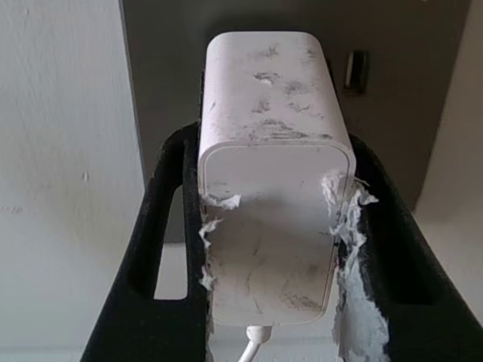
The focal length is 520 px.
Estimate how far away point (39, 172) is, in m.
0.173
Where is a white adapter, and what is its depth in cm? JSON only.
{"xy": [274, 146], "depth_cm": 9.7}
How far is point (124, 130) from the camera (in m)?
0.162
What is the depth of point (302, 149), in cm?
9.7
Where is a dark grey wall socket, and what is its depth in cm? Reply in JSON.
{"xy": [382, 10], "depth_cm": 13.2}
